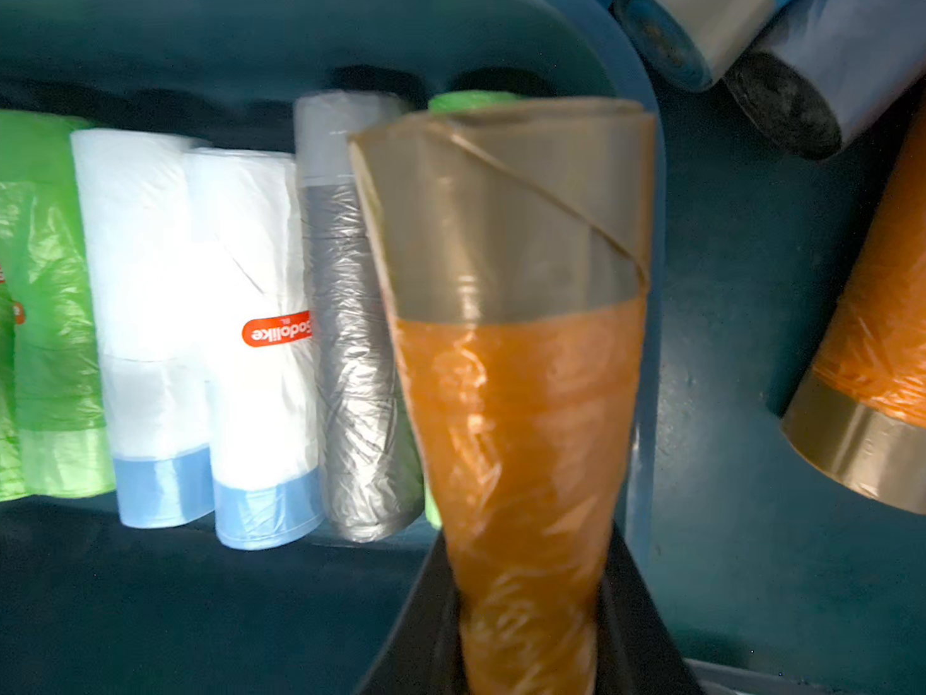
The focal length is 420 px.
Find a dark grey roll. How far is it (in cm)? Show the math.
Location: (369, 454)
Opposite edges: (349, 92), (369, 540)
Size in the image = sqrt((369 - 349)^2 + (540 - 92)^2) = 448 px
Actual size ≈ 15.3 cm
Distance from the camera = focal length * actual size / size in the image = 420 * 15.3 / 448 = 14.3 cm
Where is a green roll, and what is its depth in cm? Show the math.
Location: (16, 154)
Opposite edges: (19, 111), (46, 494)
Size in the image = sqrt((46 - 19)^2 + (494 - 111)^2) = 384 px
Actual size ≈ 14.7 cm
Distance from the camera = focal length * actual size / size in the image = 420 * 14.7 / 384 = 16.1 cm
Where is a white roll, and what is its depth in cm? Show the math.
Location: (134, 199)
Opposite edges: (134, 132), (183, 523)
Size in the image = sqrt((183 - 134)^2 + (523 - 132)^2) = 394 px
Actual size ≈ 14.6 cm
Distance from the camera = focal length * actual size / size in the image = 420 * 14.6 / 394 = 15.6 cm
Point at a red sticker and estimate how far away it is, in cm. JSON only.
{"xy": [277, 330], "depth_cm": 16.2}
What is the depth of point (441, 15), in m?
0.121
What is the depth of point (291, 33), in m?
0.137
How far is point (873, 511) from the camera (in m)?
0.191
